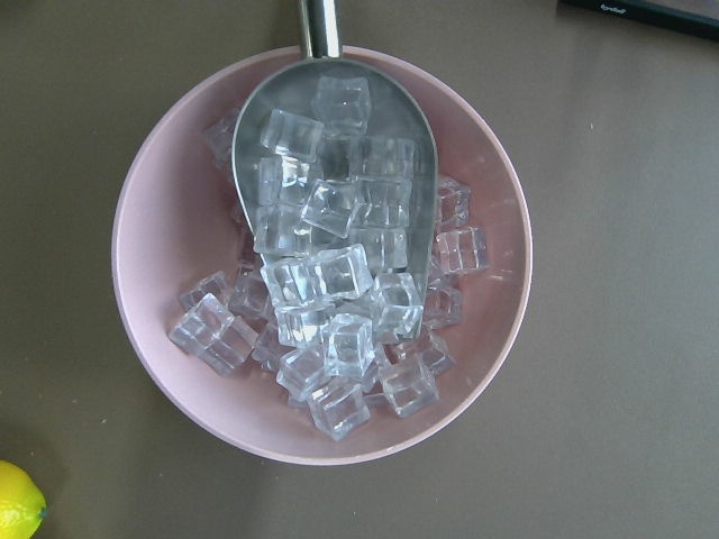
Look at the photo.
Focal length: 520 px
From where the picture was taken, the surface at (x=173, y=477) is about 348mm away.
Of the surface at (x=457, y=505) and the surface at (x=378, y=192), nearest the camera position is the surface at (x=378, y=192).
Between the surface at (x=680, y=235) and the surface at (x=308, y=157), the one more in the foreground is the surface at (x=308, y=157).
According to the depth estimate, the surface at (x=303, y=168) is 256mm from the camera.
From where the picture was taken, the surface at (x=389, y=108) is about 243mm away.
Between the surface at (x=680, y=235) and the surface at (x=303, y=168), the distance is 257mm.
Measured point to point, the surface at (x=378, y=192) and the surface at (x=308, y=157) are 38mm apart.
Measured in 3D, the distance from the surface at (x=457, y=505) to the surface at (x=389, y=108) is 261mm.
